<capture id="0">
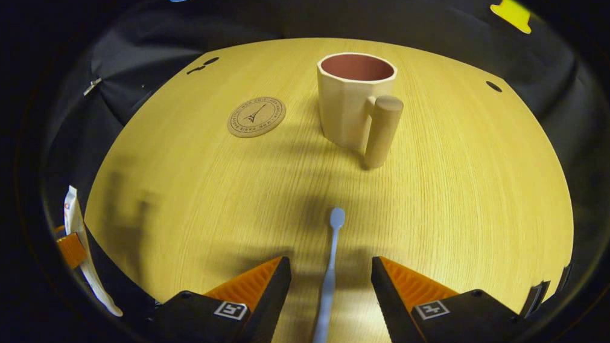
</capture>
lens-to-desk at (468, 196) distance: 17 centimeters.
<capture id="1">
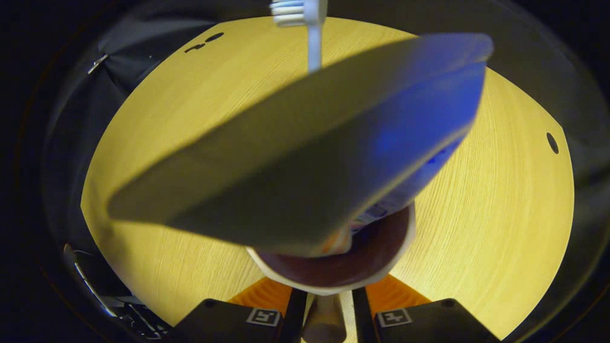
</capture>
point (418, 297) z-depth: 6 centimeters.
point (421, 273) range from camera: 13 centimeters.
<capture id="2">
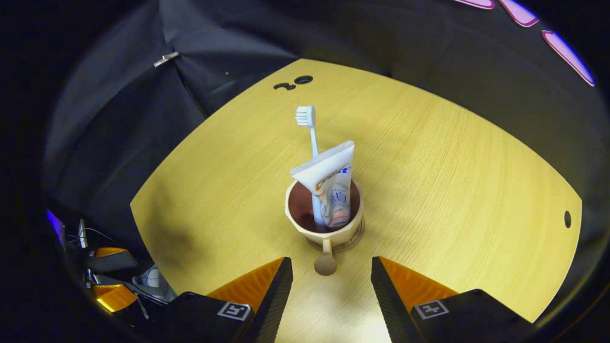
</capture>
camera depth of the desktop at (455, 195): 24 centimeters.
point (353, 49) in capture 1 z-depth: 24 centimeters.
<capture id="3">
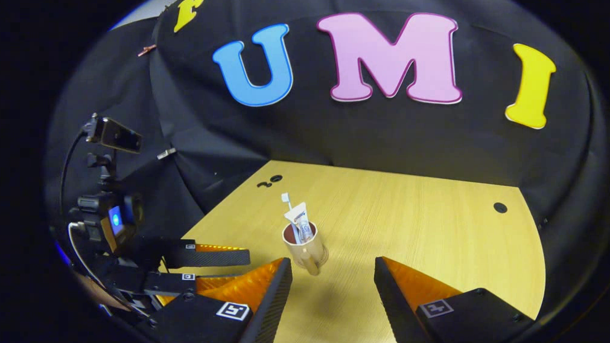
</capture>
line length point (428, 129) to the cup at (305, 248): 49 centimeters.
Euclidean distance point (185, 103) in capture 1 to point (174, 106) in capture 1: 3 centimeters.
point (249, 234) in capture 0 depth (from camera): 18 centimeters.
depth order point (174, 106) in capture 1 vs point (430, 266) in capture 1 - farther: Point (174, 106) in capture 1.
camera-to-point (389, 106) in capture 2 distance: 37 centimeters.
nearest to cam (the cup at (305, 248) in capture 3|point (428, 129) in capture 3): The cup at (305, 248) in capture 3.
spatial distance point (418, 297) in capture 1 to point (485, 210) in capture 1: 16 centimeters.
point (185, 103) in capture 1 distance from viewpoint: 26 centimeters.
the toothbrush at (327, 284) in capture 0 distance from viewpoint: 14 centimeters.
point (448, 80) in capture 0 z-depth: 30 centimeters.
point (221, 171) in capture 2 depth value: 38 centimeters.
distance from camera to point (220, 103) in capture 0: 31 centimeters.
